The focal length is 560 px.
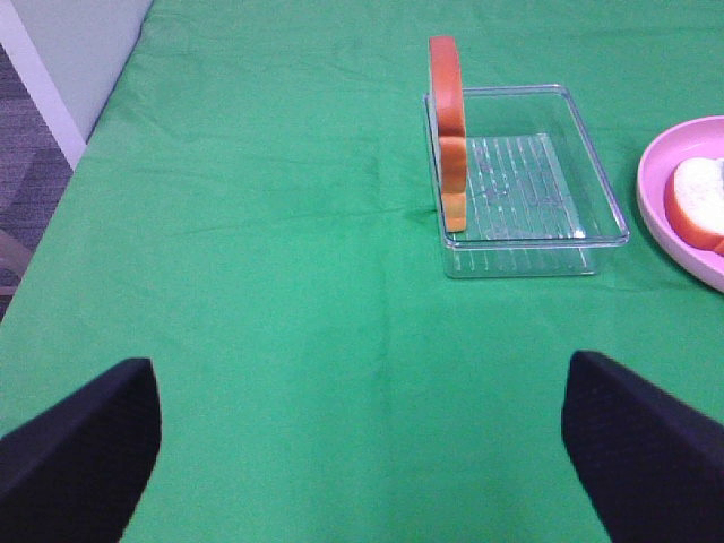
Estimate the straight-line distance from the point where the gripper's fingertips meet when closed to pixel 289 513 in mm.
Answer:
256

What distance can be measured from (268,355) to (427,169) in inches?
9.22

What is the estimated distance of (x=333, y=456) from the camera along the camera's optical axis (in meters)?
0.36

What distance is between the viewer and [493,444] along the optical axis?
36.0cm

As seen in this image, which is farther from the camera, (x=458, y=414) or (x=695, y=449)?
(x=458, y=414)

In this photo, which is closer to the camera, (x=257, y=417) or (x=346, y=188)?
(x=257, y=417)

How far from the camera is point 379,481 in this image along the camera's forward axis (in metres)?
0.35

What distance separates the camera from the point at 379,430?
36.8 centimetres

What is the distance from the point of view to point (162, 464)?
360 mm

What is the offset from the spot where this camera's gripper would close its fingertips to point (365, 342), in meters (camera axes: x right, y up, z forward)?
(0.005, -0.039, 0.290)

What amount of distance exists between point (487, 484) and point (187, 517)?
0.599 feet

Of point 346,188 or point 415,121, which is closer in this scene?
point 346,188

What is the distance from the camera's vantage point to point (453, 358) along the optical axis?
15.73 inches

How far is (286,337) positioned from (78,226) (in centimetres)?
22.5

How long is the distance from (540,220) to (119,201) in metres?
0.38

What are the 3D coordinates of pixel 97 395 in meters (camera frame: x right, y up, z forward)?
(-0.046, -0.026, 0.099)

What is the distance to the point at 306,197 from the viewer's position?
0.51m

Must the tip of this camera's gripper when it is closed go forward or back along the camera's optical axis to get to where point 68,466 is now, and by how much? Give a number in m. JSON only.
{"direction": "back", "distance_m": 0.033}

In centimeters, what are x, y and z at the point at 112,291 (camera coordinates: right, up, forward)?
(-19.7, -3.6, 44.9)

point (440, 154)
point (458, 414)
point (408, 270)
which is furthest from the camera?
point (408, 270)

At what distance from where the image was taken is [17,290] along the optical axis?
453mm

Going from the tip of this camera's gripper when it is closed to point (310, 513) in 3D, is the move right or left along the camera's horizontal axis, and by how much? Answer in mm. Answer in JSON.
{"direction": "left", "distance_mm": 29}

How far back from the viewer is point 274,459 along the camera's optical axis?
359mm

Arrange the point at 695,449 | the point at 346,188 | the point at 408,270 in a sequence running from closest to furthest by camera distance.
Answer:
the point at 695,449
the point at 408,270
the point at 346,188

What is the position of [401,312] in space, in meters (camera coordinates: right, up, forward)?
(0.032, -0.050, 0.425)

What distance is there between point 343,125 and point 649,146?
0.934 feet

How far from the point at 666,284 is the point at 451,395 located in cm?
19.4
